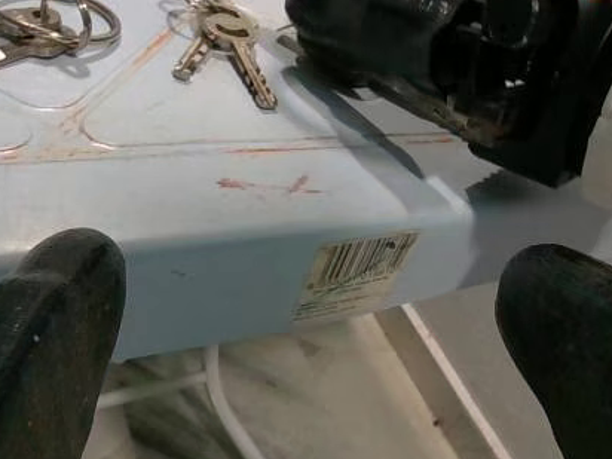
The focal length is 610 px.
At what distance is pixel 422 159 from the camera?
0.607 ft

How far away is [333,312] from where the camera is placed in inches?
7.11

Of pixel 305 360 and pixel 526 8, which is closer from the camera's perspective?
pixel 526 8

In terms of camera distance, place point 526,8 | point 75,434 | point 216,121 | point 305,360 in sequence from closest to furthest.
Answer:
1. point 75,434
2. point 526,8
3. point 216,121
4. point 305,360

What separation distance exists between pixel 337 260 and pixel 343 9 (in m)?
0.080

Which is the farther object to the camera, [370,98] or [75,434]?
[370,98]

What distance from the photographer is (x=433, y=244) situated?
17.7cm

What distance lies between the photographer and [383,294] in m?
0.186

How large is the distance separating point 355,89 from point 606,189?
0.290 ft

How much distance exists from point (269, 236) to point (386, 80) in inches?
2.79

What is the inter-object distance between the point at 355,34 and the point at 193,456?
2.527ft

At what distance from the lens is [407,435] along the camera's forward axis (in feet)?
3.113

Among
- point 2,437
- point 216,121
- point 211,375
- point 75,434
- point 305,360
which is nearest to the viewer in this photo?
point 2,437

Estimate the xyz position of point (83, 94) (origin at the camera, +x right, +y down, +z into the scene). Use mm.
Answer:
(-61, -37, 160)

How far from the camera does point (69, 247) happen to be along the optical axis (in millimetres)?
88

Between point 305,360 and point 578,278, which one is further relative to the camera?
point 305,360

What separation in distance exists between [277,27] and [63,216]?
0.126 meters

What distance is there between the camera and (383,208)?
0.162 metres

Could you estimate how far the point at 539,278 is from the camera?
0.310 ft

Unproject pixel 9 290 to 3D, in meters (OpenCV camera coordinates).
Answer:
(-0.036, 0.007, 0.071)

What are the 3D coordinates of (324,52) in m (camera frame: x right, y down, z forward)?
(0.006, -0.059, 0.201)

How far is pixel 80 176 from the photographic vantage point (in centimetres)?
13.7

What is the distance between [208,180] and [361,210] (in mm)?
41
